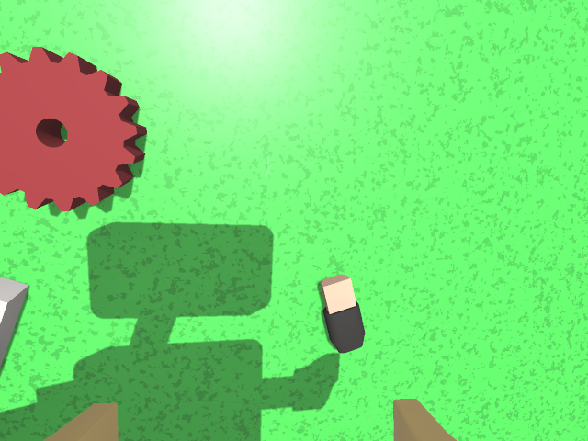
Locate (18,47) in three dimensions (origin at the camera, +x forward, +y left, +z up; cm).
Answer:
(13.6, 9.6, 6.1)

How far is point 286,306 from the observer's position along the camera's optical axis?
0.178 m

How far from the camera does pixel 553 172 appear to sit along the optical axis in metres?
0.191

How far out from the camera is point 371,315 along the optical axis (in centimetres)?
18.8

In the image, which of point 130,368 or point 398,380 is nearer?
point 130,368

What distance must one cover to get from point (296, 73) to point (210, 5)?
0.040 metres

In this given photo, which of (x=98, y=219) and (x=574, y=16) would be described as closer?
(x=98, y=219)

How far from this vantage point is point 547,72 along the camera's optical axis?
179 mm

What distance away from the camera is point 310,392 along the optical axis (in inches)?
7.49

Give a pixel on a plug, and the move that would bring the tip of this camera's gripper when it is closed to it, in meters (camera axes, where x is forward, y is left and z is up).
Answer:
(343, 313), offset (0.053, -0.034, 0.022)

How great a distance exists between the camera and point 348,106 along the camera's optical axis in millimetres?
164

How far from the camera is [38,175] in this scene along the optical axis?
0.416 ft

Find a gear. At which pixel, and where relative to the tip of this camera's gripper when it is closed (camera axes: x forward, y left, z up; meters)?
(84, 120), offset (0.006, 0.056, 0.095)

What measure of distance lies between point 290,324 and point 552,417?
0.174 meters

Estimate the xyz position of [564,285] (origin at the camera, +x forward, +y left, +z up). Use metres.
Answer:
(0.208, -0.145, -0.035)

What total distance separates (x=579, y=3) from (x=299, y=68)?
0.435 feet

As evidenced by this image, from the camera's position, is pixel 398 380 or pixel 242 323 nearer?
pixel 242 323

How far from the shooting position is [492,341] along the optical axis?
206mm

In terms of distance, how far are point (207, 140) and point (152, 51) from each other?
0.121 feet
